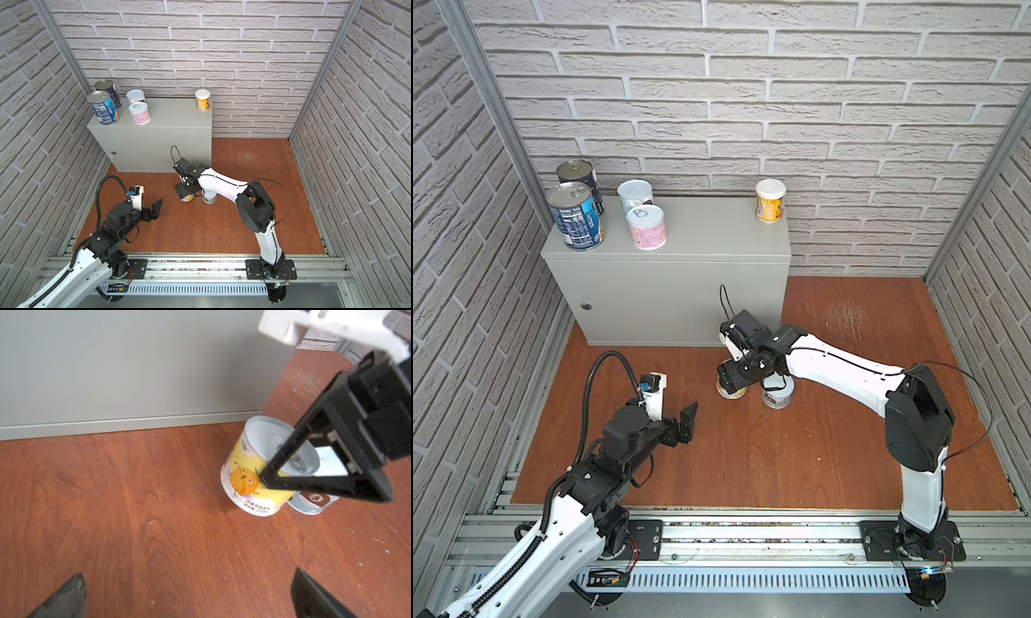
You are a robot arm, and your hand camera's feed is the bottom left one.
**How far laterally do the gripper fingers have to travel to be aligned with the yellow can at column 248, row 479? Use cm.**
Should be 5.6 centimetres to the right.

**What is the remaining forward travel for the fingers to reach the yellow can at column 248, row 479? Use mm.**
Close to 104 millimetres.

